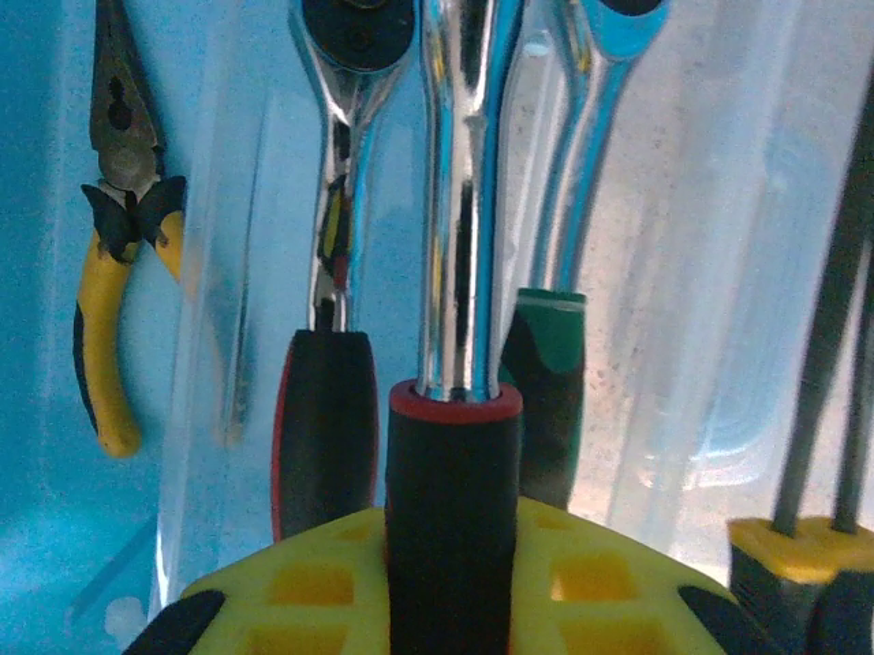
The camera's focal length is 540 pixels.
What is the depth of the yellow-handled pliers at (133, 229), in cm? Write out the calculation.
Physical size ~ 2.9 cm
Edges: (95, 227), (182, 232)
Size in the image = sqrt((182 - 95)**2 + (232 - 227)**2) = 87 px
Depth = focal length * physical size / size in the image = 540 * 2.9 / 87 = 18.0 cm
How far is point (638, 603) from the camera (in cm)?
6.3
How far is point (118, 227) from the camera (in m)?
0.18
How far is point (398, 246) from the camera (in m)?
0.20
